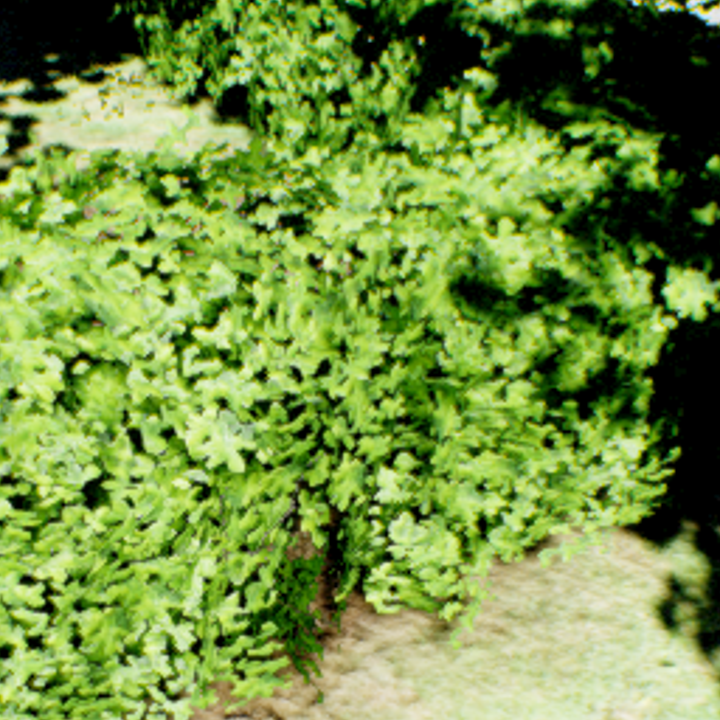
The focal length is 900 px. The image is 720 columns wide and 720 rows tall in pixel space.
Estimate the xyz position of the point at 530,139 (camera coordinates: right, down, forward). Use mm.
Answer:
(786, -1025, 4999)

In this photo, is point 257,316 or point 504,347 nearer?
point 257,316

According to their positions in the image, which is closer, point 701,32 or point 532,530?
point 532,530

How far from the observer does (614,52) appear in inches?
282

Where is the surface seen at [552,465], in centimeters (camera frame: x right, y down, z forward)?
(88, 54, 447)

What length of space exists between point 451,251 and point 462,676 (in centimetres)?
219

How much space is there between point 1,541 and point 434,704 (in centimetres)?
261

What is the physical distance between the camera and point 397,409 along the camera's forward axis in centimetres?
364

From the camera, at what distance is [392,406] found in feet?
11.8

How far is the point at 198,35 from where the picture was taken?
9970 millimetres

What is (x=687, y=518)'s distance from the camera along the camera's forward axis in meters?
6.01

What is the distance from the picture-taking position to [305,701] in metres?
4.25

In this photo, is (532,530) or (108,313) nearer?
(108,313)

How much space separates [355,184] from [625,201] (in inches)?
42.3

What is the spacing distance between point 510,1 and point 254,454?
4881 millimetres

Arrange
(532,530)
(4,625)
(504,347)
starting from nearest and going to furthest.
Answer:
(4,625) → (504,347) → (532,530)

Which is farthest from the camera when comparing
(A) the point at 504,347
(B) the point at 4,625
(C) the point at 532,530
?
(C) the point at 532,530

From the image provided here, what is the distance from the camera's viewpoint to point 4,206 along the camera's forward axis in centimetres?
323

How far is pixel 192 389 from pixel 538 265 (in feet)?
5.31

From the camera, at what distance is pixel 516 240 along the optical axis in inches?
143

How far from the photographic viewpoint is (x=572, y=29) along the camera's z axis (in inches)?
277

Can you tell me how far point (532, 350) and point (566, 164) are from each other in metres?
1.12

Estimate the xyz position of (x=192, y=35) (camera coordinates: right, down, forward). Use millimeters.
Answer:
(-1912, -3410, 10542)
